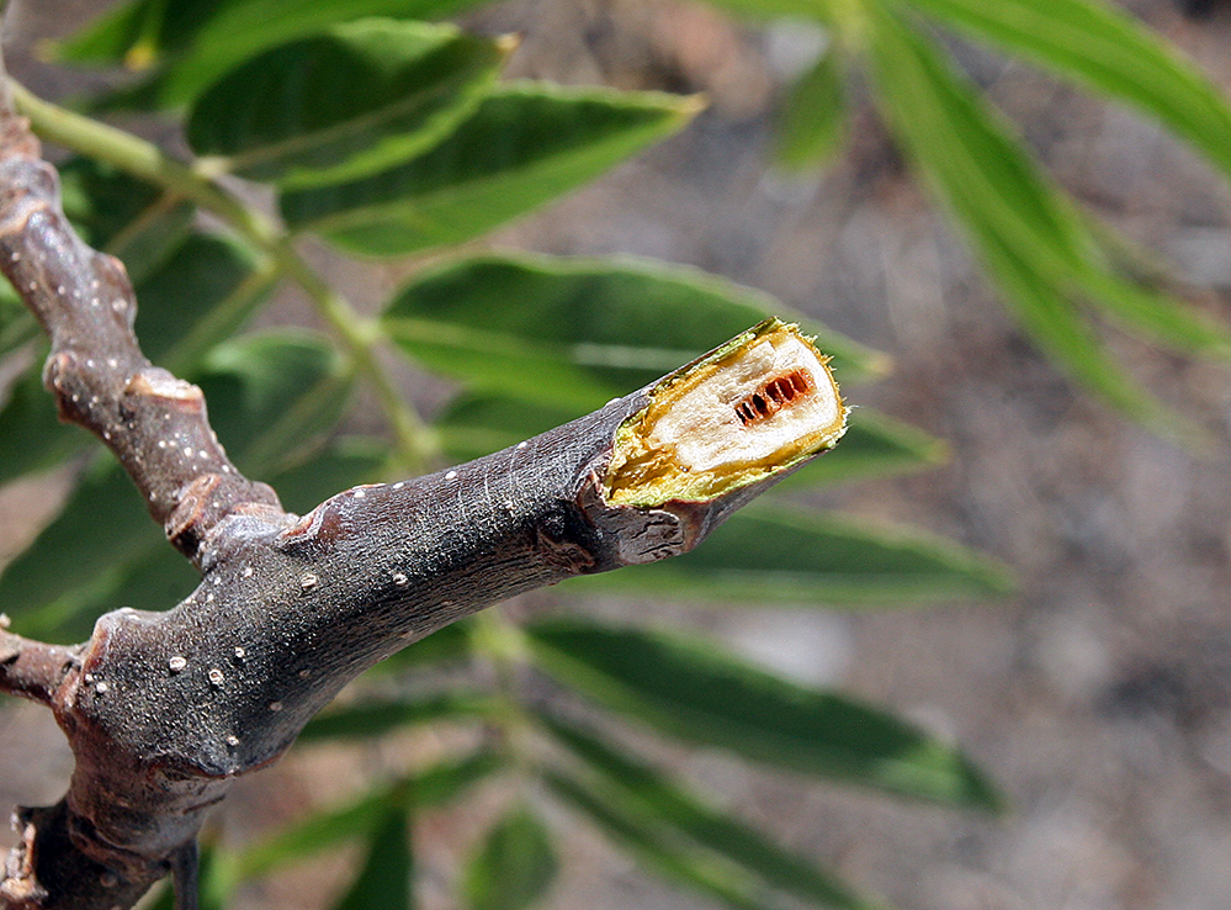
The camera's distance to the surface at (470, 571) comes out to 6 in.
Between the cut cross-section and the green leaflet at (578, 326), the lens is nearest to the cut cross-section.
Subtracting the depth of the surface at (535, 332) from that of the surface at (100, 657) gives -3 in.
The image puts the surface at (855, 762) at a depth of 11 in.
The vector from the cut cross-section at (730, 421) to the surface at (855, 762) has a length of 6 in.
